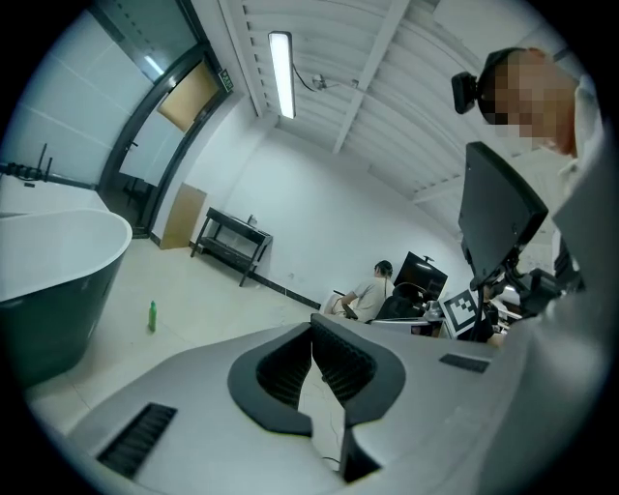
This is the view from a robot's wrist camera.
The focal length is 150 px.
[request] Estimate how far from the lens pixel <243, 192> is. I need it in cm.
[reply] The depth is 231.9 cm.
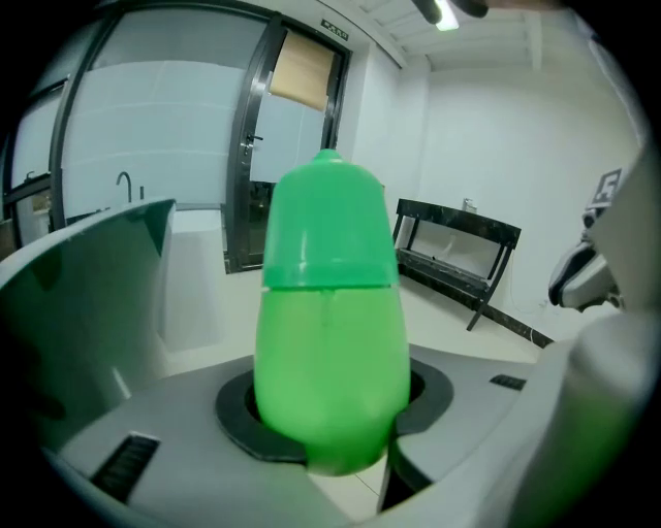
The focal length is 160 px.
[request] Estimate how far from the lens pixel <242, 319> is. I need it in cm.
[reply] The depth is 80.3 cm.
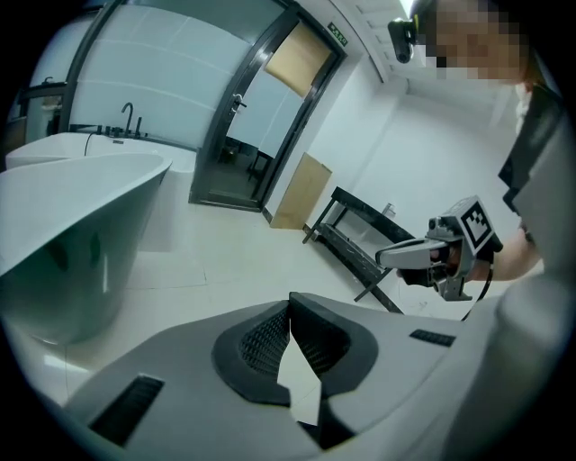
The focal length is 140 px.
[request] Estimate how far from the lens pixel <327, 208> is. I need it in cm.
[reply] The depth is 153.5 cm.
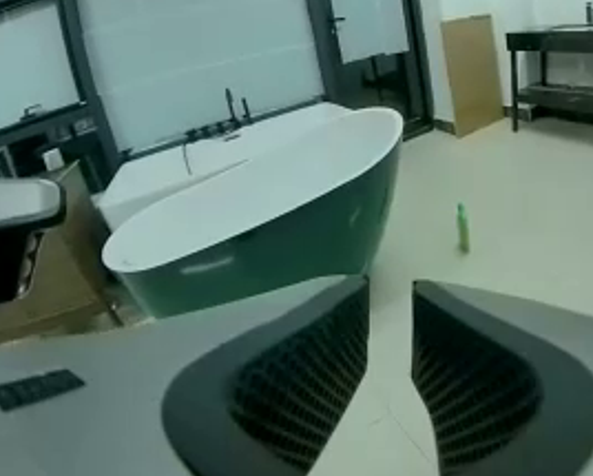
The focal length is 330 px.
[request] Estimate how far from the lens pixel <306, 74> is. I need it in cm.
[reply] The depth is 225.3 cm.
